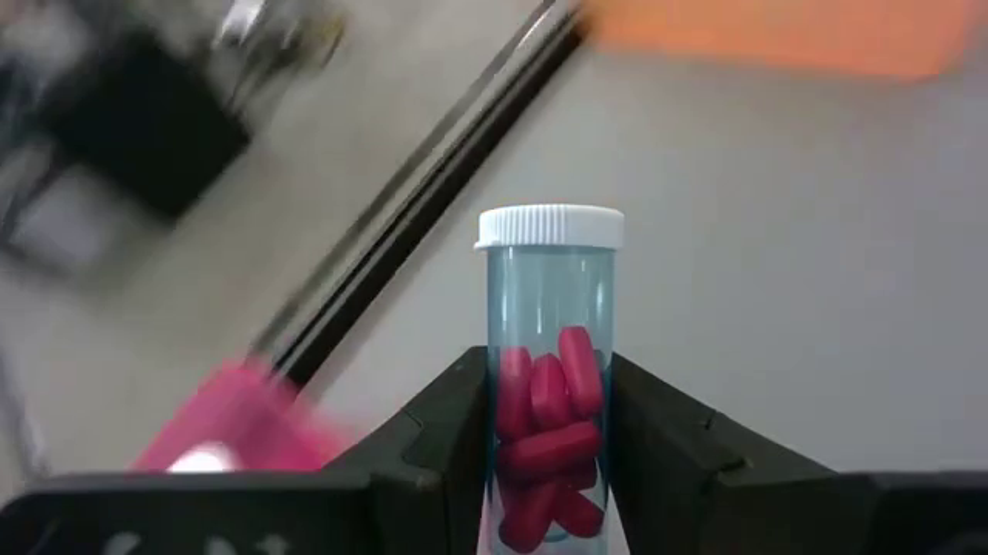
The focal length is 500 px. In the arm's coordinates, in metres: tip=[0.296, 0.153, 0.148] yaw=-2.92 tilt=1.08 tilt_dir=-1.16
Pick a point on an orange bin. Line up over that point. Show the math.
Orange bin: pixel (889, 37)
Going straight down, the gripper lands at: (544, 369)
Gap right in the image ~ 0.181 m
Gap up in the image ~ 0.217 m
Image right, in the arm's axes = (cos(yaw), sin(yaw)) = (cos(-2.92), sin(-2.92)) = (-0.976, -0.220)
Image up, in the arm's axes = (-sin(yaw), cos(yaw)) = (0.220, -0.976)
Move = gap right * image right + gap up * image up = 0.181 * (-0.976, -0.220) + 0.217 * (0.220, -0.976) = (-0.129, -0.252) m
New position = tip + move = (0.296, 0.153) + (-0.129, -0.252) = (0.167, -0.099) m
Distance to move = sqrt((-0.129)**2 + (-0.252)**2) = 0.283 m
Lined up before the move (within 0.02 m)? 0.283 >= 0.02, so no
